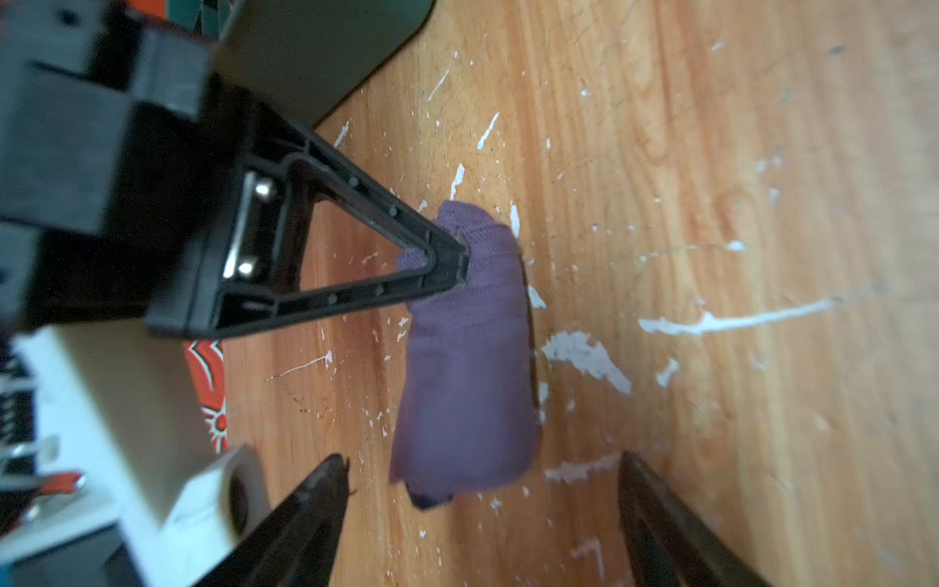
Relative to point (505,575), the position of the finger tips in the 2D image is higher.
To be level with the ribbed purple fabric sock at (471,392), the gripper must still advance 2.7 centimeters.
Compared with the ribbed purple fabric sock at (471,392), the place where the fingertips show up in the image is lower.
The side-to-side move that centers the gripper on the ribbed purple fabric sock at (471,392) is 0.1 centimeters to the left.
